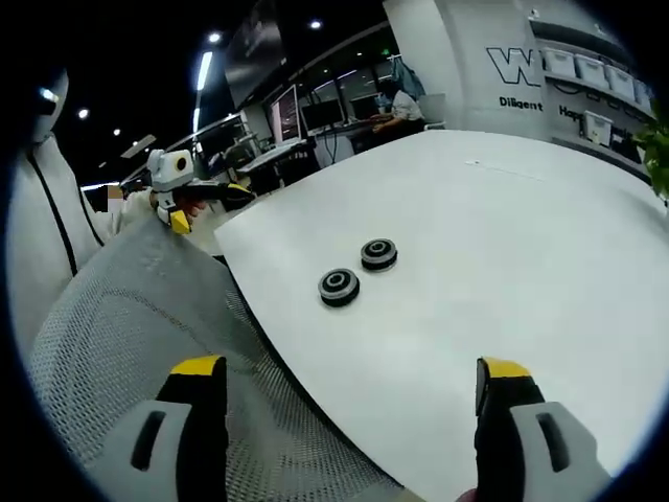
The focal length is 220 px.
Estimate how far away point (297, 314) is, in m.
0.237
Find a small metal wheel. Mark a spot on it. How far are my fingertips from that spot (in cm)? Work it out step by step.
Where the fingertips would meet: at (350, 359), depth ~ 12.5 cm
Small metal wheel: at (340, 284), depth ~ 22.8 cm
Forward = object depth - fingertip depth = 22.8 - 12.5 = 10.3 cm
Right of the fingertips ~ -0.7 cm
Down from the fingertips ~ -3.4 cm
Total distance = sqrt(forward**2 + right**2 + down**2) = sqrt(10.3**2 + (-0.7)**2 + (-3.4)**2) = 10.9 cm
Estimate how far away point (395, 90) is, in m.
1.911
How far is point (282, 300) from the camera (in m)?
0.262
